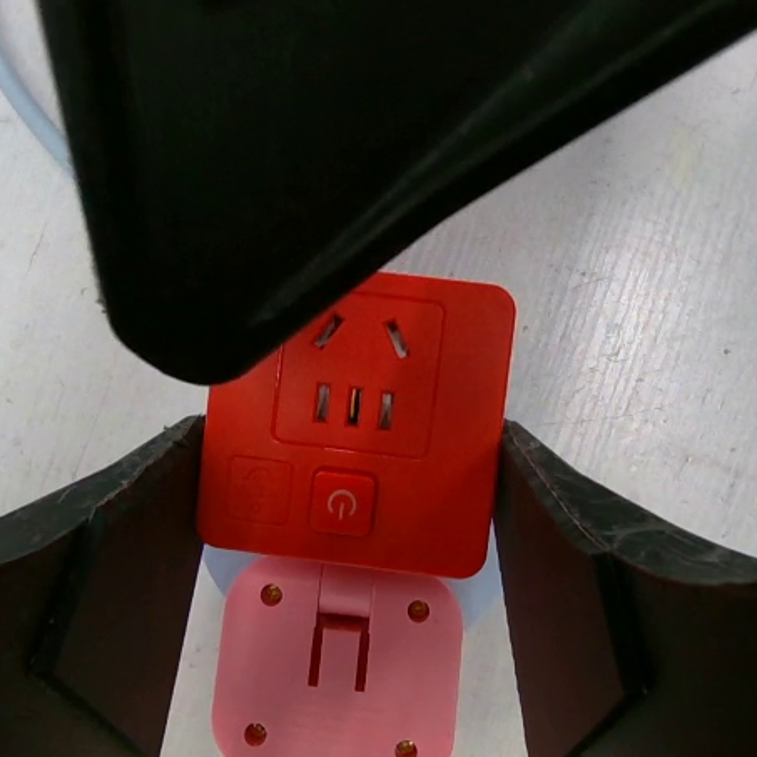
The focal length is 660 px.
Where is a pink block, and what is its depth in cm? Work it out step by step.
Position in the image: (408, 702)
Opposite edges: (222, 655), (458, 672)
Size in pixels = √((458 - 222)² + (672 - 655)²) = 237 px
Actual size ≈ 6.3 cm
Distance = focal length · actual size / size in pixels = 660 · 6.3 / 237 = 17.5 cm
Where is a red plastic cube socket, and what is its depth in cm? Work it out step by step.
Position in the image: (351, 452)
Opposite edges: (211, 400), (499, 434)
Size in pixels = √((499 - 211)² + (434 - 400)²) = 290 px
Actual size ≈ 5.7 cm
Distance = focal length · actual size / size in pixels = 660 · 5.7 / 290 = 13.0 cm
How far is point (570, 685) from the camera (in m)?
0.087
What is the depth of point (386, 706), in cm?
17.2
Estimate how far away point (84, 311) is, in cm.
22.4
